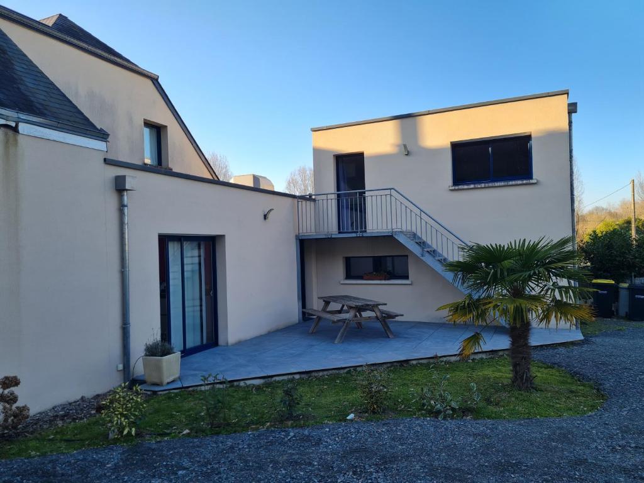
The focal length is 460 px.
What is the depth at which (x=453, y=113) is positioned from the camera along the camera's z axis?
1184 cm

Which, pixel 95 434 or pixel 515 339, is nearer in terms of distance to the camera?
pixel 95 434

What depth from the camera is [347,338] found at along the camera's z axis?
998 centimetres

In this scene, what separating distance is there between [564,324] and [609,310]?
11.7ft

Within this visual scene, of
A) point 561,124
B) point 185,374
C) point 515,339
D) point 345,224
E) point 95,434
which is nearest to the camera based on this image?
point 95,434

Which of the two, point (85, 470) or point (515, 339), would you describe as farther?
point (515, 339)

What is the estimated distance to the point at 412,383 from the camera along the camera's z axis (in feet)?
22.1

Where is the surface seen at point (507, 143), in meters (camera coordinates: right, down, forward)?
(4.71, -2.48, 11.55)

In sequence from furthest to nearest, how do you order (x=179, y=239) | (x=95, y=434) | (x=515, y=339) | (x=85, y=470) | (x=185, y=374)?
(x=179, y=239), (x=185, y=374), (x=515, y=339), (x=95, y=434), (x=85, y=470)

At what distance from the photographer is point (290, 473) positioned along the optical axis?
12.5ft

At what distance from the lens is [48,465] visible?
4137mm

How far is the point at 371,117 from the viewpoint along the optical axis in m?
12.7

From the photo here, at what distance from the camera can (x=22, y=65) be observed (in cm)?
682

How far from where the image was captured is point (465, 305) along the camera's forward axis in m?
6.06

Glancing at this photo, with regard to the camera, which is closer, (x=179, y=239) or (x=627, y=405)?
(x=627, y=405)

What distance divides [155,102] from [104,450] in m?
10.1

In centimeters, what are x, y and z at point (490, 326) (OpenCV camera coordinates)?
(407, 205, 1098)

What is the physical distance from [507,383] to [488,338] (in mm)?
3312

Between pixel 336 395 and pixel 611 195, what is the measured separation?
36607 mm

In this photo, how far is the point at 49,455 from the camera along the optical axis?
174 inches

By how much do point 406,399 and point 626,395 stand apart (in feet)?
9.49

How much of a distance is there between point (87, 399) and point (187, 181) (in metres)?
4.07

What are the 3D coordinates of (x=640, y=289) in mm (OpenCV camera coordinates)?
(8826, 1333, 12641)
